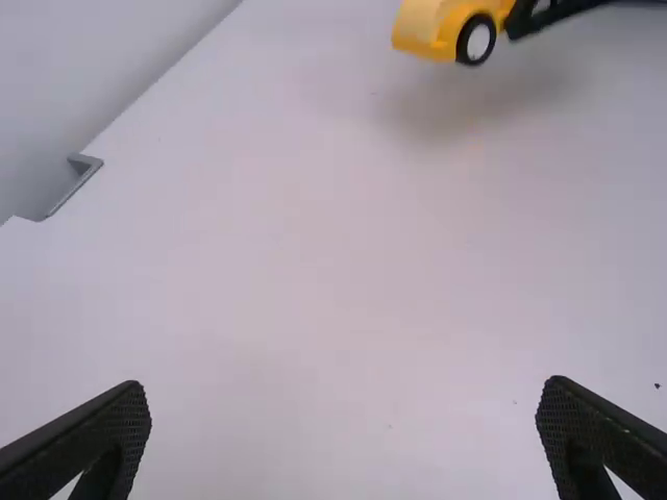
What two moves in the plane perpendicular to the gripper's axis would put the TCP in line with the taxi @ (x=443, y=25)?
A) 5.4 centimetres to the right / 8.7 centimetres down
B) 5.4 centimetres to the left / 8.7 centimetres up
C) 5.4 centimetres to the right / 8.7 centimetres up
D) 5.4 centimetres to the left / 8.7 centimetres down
C
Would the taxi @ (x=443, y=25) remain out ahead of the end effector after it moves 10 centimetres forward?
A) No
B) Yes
B
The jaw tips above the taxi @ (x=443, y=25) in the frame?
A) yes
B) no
B
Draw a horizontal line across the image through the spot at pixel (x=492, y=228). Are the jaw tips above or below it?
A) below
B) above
A
